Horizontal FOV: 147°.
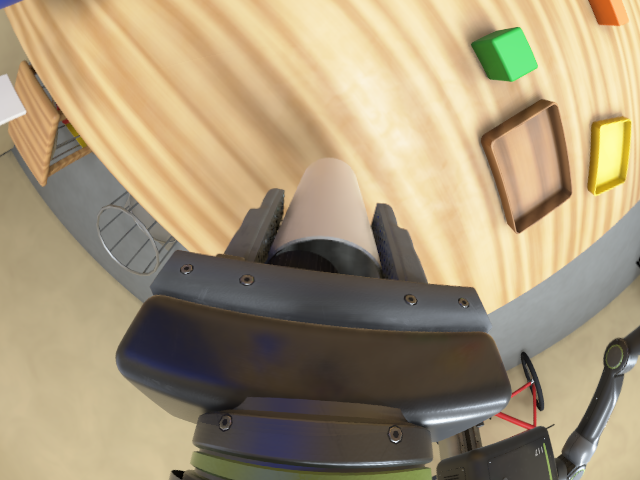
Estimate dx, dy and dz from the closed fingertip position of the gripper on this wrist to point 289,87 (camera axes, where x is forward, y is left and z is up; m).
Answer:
(0.072, 0.039, 0.145)

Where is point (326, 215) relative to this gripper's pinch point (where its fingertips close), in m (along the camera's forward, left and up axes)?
(-0.045, 0.003, -0.009)

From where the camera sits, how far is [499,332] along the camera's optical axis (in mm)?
1748

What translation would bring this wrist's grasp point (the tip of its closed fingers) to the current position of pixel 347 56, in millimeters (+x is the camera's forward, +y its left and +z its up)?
(49, -23, 172)

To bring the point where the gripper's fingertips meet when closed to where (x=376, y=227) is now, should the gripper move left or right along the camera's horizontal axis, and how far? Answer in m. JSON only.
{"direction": "right", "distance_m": 0.029}

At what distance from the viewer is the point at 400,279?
9.9 centimetres

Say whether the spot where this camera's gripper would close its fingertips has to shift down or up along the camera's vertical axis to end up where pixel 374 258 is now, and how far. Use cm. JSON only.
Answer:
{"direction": "down", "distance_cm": 2.9}

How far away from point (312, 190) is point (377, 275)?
63mm

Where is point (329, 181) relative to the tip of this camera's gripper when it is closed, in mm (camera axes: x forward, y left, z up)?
(-5, 0, 17)

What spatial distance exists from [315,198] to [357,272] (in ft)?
0.174

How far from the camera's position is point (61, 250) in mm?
1245

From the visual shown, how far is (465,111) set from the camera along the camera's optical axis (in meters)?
0.231

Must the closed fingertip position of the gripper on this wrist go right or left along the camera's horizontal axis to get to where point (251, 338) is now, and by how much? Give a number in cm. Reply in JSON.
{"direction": "left", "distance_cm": 2.2}

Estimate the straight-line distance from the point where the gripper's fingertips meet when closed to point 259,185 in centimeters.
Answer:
17.3

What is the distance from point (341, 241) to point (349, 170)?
112 millimetres

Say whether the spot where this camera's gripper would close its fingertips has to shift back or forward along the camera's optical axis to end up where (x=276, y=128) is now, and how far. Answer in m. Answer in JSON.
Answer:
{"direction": "forward", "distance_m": 0.101}

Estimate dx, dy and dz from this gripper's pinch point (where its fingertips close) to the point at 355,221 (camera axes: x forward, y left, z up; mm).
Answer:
(-41, -11, -11)

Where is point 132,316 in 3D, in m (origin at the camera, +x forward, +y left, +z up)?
(1.613, 1.576, -0.643)

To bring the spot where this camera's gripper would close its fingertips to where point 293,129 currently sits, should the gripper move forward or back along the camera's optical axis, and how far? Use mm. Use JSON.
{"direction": "forward", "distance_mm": 101}

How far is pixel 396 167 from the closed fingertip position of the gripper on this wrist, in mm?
162
